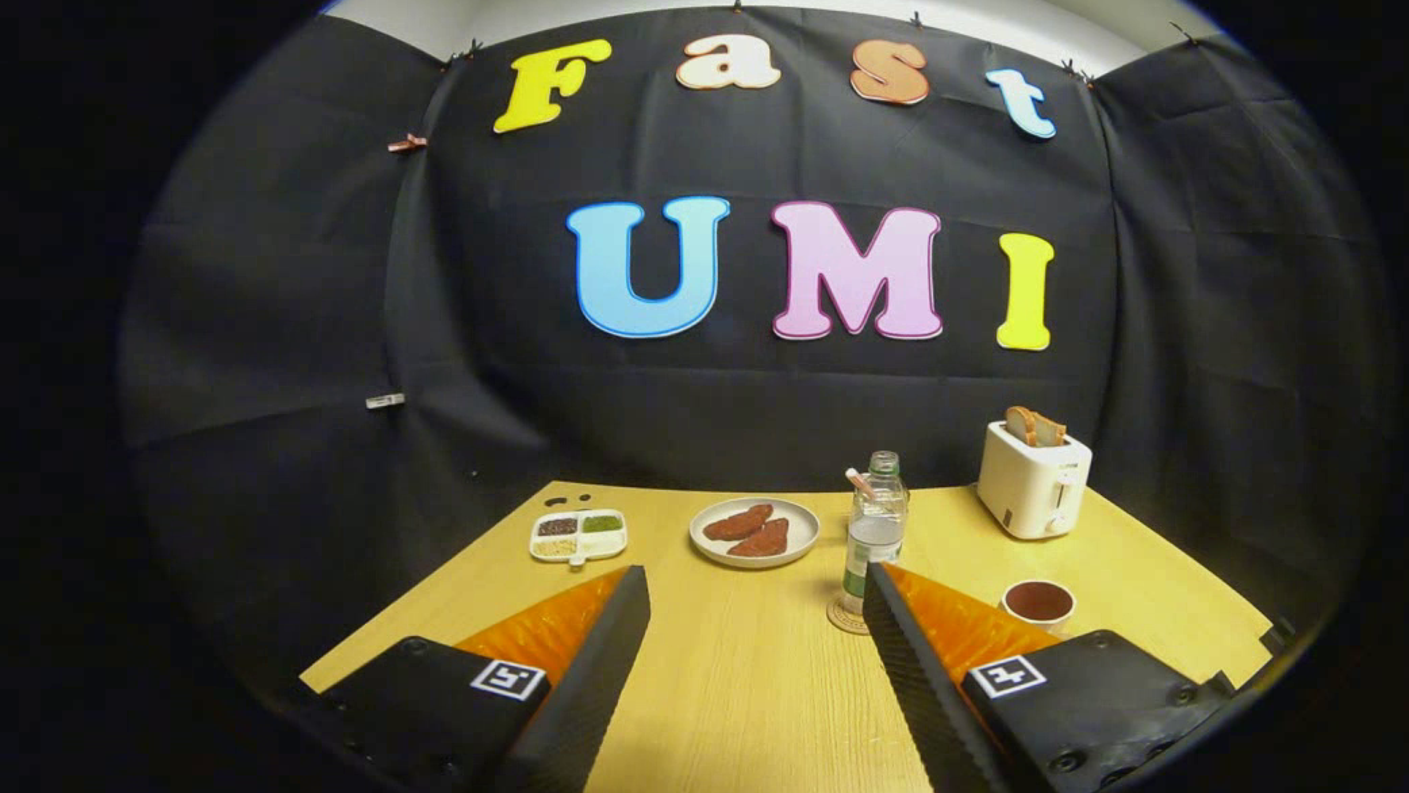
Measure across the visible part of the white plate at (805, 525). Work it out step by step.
Real span ≈ 20.4 cm
Edge pixels: (690, 533), (818, 533)
Span in the image = 818 - 690 = 128 px
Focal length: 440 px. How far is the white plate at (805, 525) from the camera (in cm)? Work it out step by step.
Distance from the camera = focal length * real span / span in the image = 440 * 20.4 / 128 = 70.1 cm
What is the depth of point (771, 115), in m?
0.776
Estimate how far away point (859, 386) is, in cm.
86.3
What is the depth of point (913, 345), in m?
0.866
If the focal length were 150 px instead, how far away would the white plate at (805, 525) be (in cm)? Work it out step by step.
Distance from the camera = focal length * real span / span in the image = 150 * 20.4 / 128 = 23.9 cm
